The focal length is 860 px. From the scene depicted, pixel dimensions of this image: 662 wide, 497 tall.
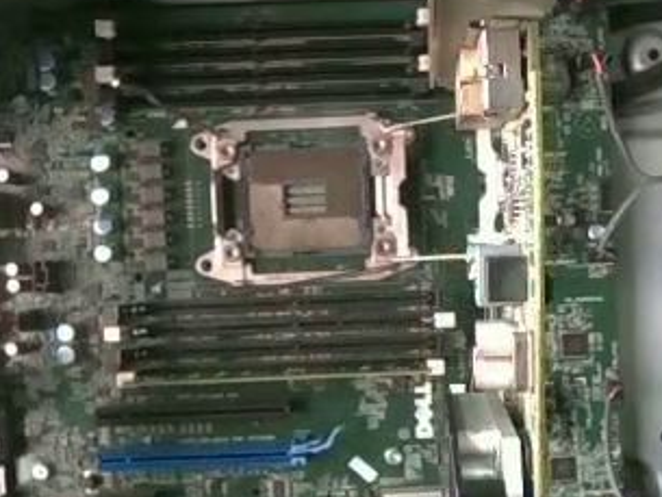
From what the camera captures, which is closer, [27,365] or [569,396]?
[569,396]

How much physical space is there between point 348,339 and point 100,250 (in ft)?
0.391

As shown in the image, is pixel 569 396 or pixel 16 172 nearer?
pixel 569 396

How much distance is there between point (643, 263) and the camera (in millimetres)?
397

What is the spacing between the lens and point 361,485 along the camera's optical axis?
0.397 metres

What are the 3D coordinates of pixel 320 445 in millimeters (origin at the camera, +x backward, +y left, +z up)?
(-389, 4, -90)

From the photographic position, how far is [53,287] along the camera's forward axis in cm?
41.3

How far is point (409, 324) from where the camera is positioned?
39.3cm

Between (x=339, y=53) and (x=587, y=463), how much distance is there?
22.3 centimetres

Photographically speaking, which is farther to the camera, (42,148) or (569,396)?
(42,148)

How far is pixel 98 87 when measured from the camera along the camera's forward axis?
1.357 feet

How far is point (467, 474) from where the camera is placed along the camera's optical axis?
133 millimetres

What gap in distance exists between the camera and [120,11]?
409 millimetres

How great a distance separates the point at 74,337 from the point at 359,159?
0.154m

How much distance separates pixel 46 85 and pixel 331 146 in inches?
5.18

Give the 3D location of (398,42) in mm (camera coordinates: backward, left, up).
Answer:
(-395, -32, 94)

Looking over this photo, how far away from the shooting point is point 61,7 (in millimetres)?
413

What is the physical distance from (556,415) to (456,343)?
59mm

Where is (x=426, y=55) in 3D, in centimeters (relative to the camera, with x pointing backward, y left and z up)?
(-37.9, -4.3, 8.5)

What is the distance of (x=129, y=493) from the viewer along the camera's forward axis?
408 millimetres

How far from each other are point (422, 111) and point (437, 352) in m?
0.111
